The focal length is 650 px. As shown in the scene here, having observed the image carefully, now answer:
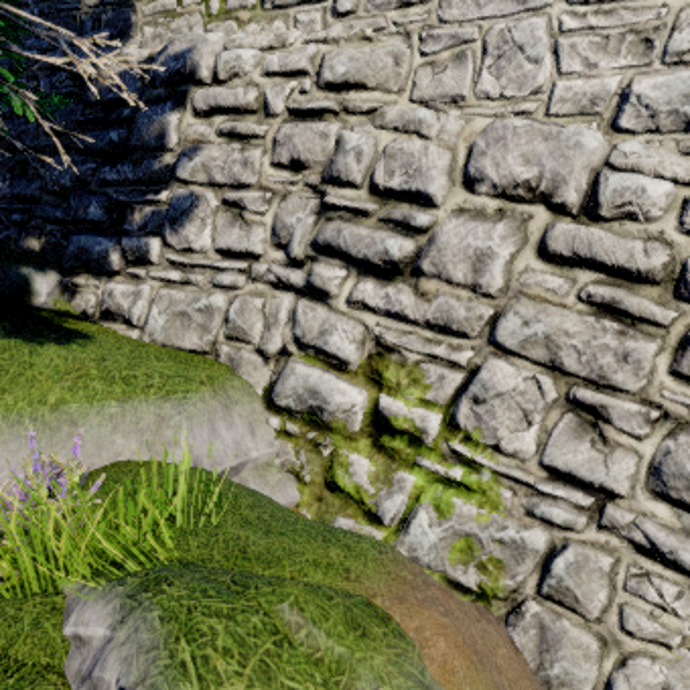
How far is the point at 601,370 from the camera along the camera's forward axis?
473 centimetres

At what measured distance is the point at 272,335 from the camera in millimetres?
5915

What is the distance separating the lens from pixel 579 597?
455cm

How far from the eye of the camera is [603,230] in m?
4.85

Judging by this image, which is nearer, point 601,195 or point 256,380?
point 601,195

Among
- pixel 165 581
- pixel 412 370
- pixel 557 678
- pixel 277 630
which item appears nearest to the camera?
pixel 277 630

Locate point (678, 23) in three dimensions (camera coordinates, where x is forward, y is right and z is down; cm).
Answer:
(507, 223, -212)

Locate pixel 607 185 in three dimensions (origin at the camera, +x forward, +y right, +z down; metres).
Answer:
(4.88, 1.77, -1.04)

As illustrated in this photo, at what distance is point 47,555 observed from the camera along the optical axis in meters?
2.90

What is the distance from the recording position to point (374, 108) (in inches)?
235

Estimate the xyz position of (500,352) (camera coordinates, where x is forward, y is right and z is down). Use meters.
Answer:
(5.03, 1.14, 0.09)

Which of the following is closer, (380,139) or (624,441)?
(624,441)

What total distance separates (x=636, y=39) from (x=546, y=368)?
2.38 m

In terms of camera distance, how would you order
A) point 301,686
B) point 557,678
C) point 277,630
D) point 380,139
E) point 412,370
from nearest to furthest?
point 301,686 < point 277,630 < point 557,678 < point 412,370 < point 380,139

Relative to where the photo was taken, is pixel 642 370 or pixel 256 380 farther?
pixel 256 380

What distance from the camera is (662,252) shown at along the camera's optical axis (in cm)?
466

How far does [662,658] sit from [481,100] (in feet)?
14.5

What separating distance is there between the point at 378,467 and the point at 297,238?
2136mm

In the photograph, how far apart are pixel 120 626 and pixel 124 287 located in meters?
5.07

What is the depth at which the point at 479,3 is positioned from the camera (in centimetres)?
575

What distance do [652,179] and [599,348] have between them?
117 centimetres

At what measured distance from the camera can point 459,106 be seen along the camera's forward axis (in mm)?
5837

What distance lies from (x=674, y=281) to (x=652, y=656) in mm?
2554
